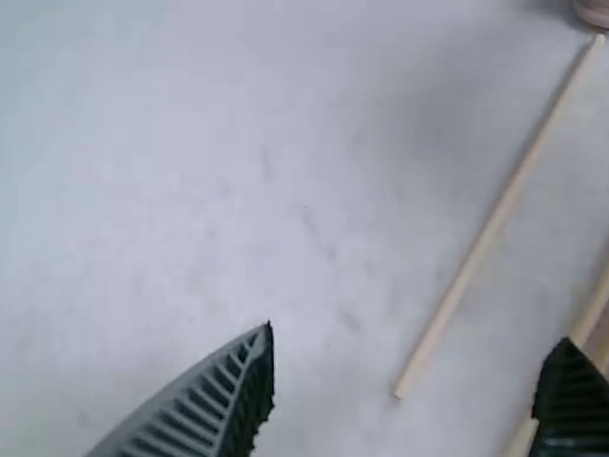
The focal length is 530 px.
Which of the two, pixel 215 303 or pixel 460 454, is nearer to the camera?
pixel 460 454

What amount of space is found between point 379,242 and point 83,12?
0.889 ft

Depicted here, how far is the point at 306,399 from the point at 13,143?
0.229m

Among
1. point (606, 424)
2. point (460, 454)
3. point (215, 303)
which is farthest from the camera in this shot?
point (215, 303)

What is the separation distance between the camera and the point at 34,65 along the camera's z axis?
0.343 m

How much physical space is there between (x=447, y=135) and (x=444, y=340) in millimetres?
99

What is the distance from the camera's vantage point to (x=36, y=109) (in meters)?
0.320

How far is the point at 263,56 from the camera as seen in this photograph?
0.996 ft

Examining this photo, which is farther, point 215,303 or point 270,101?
point 270,101

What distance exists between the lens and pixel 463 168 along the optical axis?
23.7 centimetres

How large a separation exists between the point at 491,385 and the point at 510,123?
12.0cm

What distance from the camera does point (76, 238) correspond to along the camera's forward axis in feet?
0.862

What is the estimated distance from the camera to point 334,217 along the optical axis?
239 millimetres

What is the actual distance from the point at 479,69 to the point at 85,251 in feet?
0.690

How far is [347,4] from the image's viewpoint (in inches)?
12.24

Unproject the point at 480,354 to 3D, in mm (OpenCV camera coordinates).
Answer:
(64, 46, 195)

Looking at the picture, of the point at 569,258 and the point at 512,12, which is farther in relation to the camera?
the point at 512,12

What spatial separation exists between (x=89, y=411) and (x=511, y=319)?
0.554ft

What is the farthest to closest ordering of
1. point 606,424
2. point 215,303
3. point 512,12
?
1. point 512,12
2. point 215,303
3. point 606,424

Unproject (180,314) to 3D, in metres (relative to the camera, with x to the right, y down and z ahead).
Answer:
(-0.053, 0.037, 0.229)

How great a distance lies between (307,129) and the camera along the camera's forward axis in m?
0.269

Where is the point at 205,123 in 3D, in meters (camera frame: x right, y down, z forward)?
(-0.053, -0.056, 0.286)

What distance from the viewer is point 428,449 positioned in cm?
18.2
